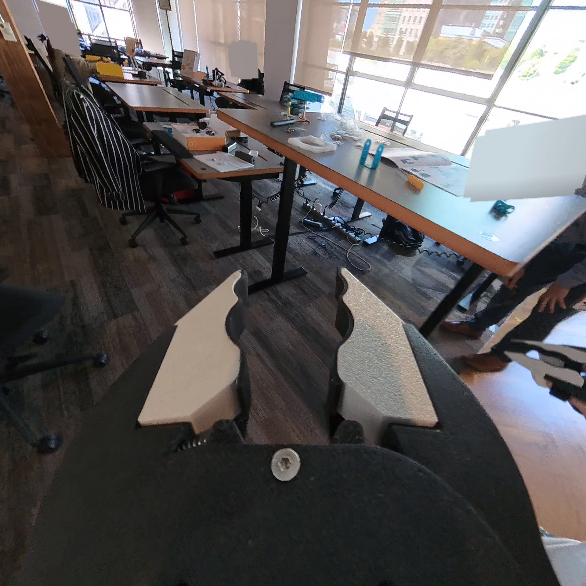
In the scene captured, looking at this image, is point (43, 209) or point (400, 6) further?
point (400, 6)

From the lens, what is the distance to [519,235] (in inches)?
20.68

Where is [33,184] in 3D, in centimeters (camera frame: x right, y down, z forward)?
(-261.3, -109.0, 247.8)

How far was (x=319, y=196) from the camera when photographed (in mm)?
3277

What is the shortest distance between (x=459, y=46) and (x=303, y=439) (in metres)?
4.72

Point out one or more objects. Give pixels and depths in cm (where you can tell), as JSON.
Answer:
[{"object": "swivel chair", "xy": [158, 203]}, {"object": "black-and-white striped garment", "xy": [101, 152], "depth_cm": 144.9}, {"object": "power strip", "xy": [333, 222], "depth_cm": 267.7}, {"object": "orange box", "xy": [206, 142], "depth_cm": 177.7}, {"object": "open paper booklet", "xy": [418, 161], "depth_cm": 83.0}, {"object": "grey carpet", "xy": [95, 285], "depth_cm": 167.5}]

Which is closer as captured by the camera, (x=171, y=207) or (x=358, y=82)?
(x=171, y=207)

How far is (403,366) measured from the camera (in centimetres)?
7.6

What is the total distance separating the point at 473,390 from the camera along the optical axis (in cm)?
148.7

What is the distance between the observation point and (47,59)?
306.9 cm

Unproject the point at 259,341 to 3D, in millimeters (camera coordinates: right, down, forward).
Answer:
(-206, 301, 1532)

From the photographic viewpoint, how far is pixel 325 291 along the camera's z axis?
6.402ft

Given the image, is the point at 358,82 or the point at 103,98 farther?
the point at 358,82

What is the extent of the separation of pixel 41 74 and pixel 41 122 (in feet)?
3.91

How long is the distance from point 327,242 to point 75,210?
236.3cm

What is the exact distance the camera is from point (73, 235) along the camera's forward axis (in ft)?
6.58

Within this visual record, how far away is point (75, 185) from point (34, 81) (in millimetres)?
1090

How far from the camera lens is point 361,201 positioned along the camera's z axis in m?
2.76
